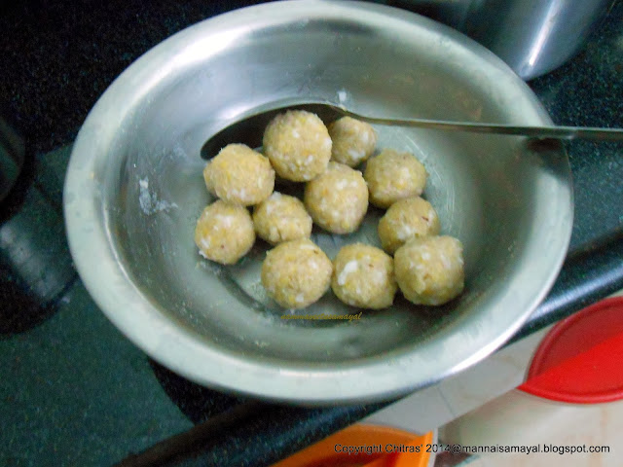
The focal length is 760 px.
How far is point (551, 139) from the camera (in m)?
0.35
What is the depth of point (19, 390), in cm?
34.7
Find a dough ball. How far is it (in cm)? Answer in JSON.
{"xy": [297, 145], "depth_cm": 37.1}
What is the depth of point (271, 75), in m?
0.41
